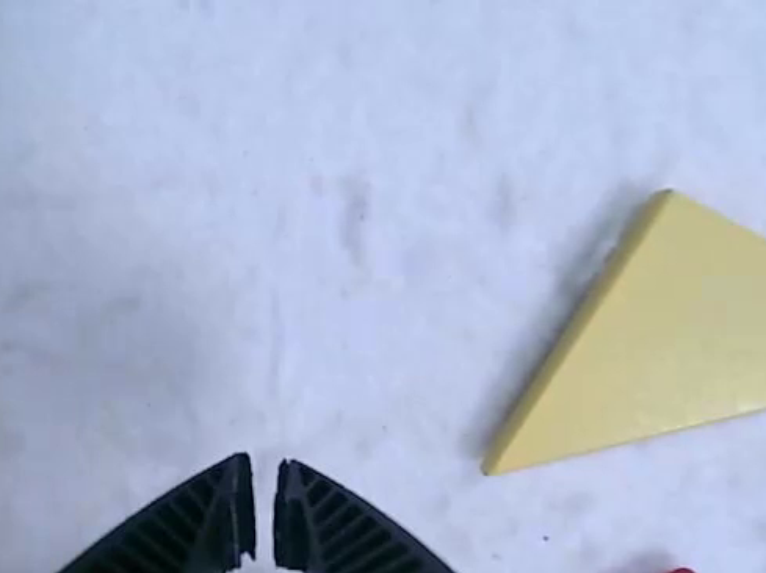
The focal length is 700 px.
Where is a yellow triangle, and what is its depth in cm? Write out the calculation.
Position in the image: (668, 348)
Opposite edges: (572, 321), (721, 417)
Size in pixels = √((721 − 572)² + (417 − 321)²) = 177 px
Real size ≈ 3.7 cm
Depth = focal length × real size / size in pixels = 700 × 3.7 / 177 = 14.6 cm
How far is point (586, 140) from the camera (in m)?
0.148
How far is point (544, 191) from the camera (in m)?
0.150
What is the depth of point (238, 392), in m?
0.166
